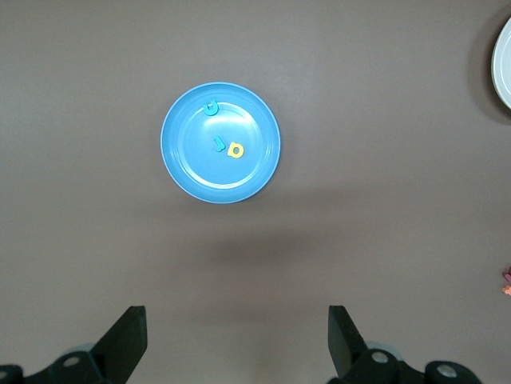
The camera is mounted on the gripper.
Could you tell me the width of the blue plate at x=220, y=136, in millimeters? 197
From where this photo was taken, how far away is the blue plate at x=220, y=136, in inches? 20.7
